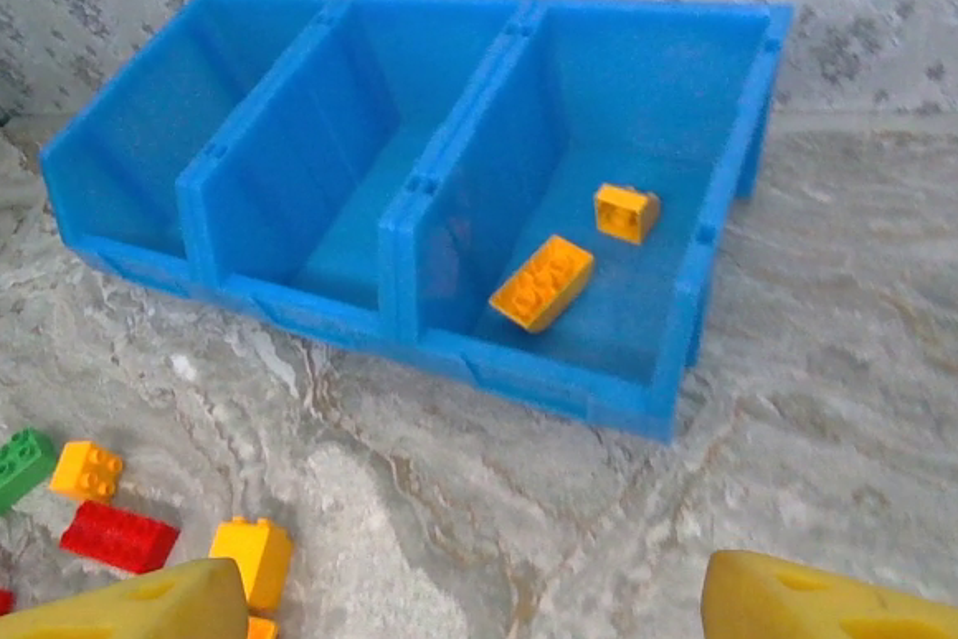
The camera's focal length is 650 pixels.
Say which of the blue bin at pixel [331, 167] and the orange lego at pixel [549, 283] is closer to the gripper's fingertips.
orange lego
How much approach distance remains between the fingertips and the red lego at pixel [129, 540]? Answer in centimetres. Digits only.
22.3
Where does the red lego at pixel [129, 540] sit laterally compared with the fingertips? Answer in centimetres. Digits only. Use signs: + is left.
20.0
